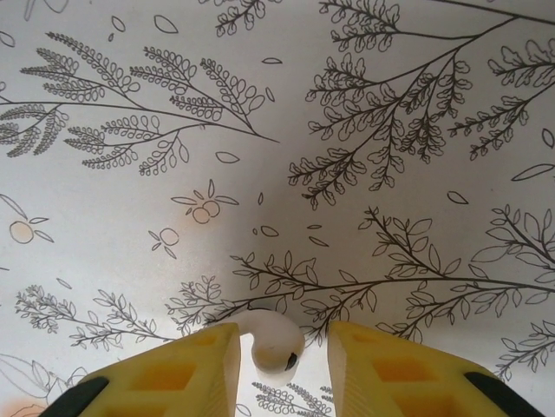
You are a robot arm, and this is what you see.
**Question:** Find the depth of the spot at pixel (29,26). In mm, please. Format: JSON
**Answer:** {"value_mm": 92}

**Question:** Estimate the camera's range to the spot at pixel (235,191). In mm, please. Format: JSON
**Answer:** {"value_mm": 95}

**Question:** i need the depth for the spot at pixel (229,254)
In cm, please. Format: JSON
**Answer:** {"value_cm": 10.0}

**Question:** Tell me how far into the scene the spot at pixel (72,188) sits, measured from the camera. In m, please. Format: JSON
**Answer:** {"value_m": 0.103}

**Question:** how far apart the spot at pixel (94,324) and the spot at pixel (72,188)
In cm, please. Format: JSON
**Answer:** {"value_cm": 4.7}

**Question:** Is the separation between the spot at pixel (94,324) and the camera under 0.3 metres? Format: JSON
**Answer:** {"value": true}

